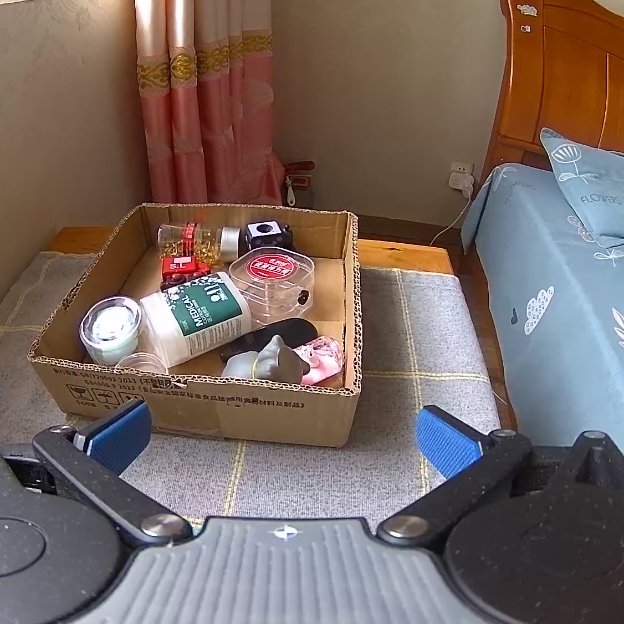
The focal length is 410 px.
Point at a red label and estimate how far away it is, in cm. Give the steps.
Location: (272, 266)
Endpoints: (246, 268), (296, 265)
Span in the image = sqrt((296 - 246)**2 + (268 - 265)**2) = 50 px
Physical span ~ 4.7 cm
Distance from the camera = focal length * physical span / span in the image = 410 * 4.7 / 50 = 38.5 cm
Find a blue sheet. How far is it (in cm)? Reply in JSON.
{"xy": [605, 344], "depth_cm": 54.1}
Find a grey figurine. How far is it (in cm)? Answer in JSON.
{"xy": [279, 364], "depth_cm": 27.8}
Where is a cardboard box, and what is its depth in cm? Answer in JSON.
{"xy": [193, 401], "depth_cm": 27.9}
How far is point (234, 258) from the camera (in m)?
0.444
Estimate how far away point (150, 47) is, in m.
0.576
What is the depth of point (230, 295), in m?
0.353
